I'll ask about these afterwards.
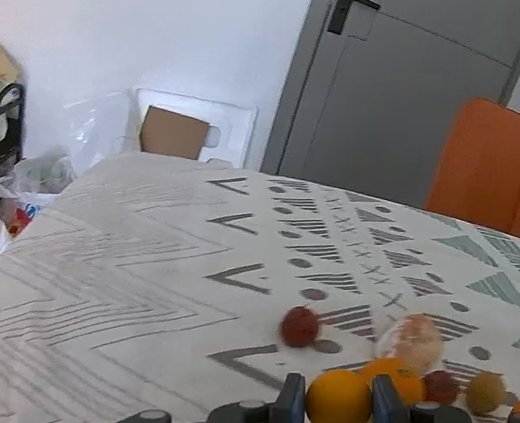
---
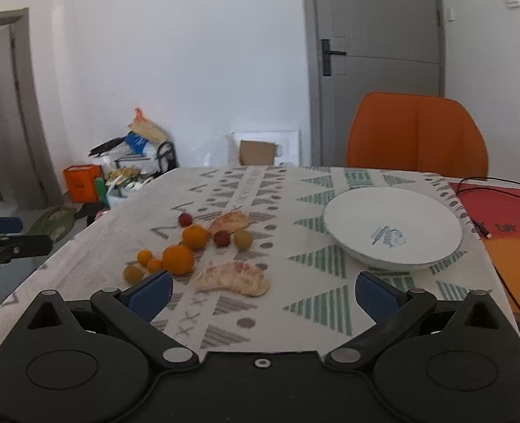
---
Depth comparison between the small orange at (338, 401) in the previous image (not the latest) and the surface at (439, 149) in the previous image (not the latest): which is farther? the surface at (439, 149) in the previous image (not the latest)
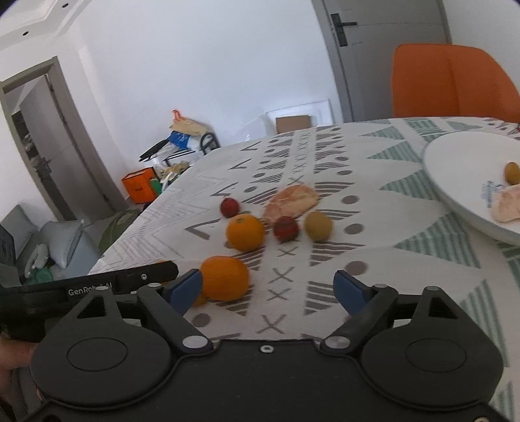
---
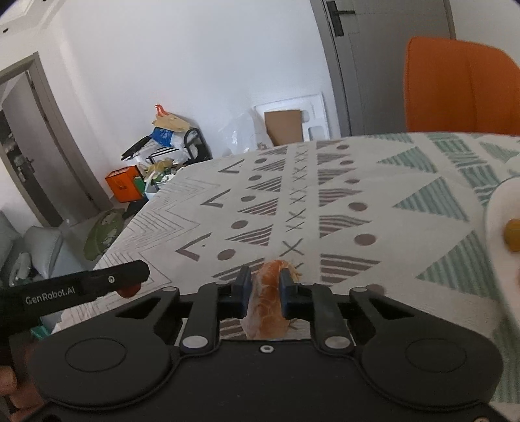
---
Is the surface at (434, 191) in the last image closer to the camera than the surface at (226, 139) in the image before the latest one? yes
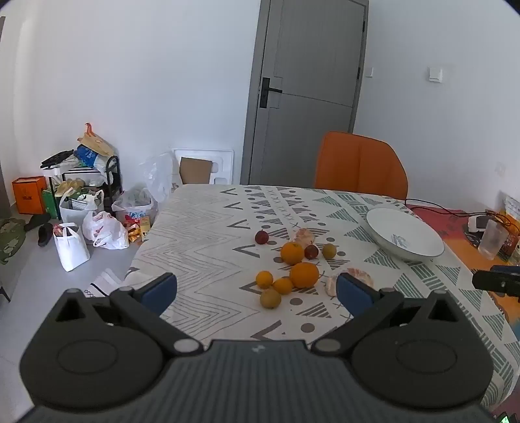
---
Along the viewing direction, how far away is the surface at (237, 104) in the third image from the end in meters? 1.659m
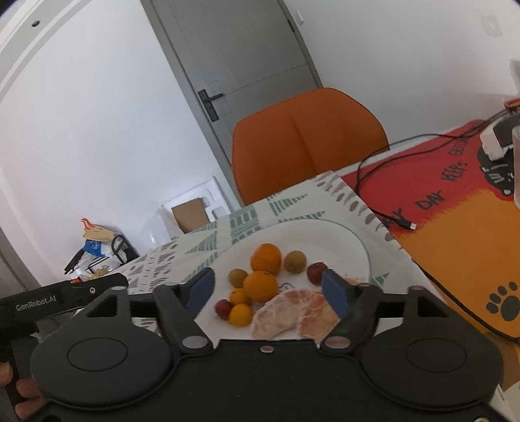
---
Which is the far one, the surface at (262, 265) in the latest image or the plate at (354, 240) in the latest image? the surface at (262, 265) in the latest image
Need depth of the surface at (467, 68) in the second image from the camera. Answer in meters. 1.061m
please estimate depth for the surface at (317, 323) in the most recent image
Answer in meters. 0.183m
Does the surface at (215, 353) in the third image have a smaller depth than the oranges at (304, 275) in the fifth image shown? yes
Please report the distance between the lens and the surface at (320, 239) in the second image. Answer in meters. 0.401m
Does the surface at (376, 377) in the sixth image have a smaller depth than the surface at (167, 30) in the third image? yes
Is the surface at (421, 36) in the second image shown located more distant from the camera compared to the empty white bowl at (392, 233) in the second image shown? yes
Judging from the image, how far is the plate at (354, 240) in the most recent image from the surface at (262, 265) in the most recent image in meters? 0.108m
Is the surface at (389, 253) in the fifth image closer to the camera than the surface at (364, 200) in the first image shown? yes
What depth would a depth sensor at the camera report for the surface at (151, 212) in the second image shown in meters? 0.525m
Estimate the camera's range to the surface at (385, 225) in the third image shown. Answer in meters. 0.208m
